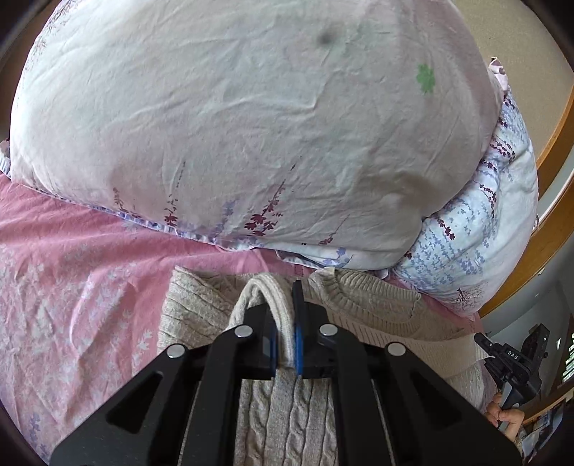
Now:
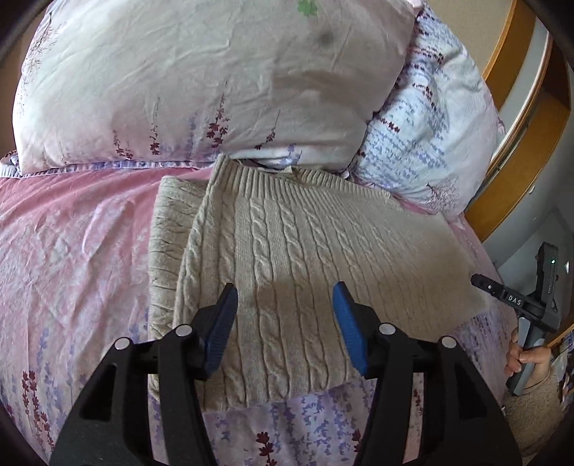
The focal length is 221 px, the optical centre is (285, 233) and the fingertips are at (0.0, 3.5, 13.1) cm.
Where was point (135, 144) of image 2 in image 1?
[144, 211]
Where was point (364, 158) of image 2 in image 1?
[409, 260]
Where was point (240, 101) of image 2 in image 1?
[304, 196]
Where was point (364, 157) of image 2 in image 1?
[409, 259]
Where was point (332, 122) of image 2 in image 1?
[398, 230]
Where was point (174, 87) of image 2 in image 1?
[211, 152]
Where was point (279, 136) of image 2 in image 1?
[336, 242]
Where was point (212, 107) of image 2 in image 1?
[263, 195]
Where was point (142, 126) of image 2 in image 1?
[155, 194]
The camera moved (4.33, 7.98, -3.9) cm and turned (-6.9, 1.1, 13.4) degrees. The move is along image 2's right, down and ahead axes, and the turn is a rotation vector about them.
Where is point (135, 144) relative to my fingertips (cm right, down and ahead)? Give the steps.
In image 1: (144, 211)
Lens distortion: too large to triangulate
Depth by eye ~ 16.7 cm
Right of the camera ~ -14.8 cm
Down from the camera ~ -8.8 cm
Offset = (right, down, depth) - fingertips = (-14.8, -8.8, 16.7) - (0.0, 3.5, 13.1) = (-14.8, -12.3, 3.6) cm
Is that point where the fingertips would close? no
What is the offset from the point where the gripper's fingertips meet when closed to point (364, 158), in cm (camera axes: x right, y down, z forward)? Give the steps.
In image 1: (409, 260)
Lens distortion: too large to triangulate
Depth by eye ~ 30.7 cm
Right of the camera ~ 12.0 cm
Down from the camera ~ -11.5 cm
Offset = (right, down, depth) - fingertips = (12.0, -11.5, 30.7) - (0.0, 3.5, 13.1) = (12.0, -15.0, 17.6) cm
Is that point where the fingertips would close? no
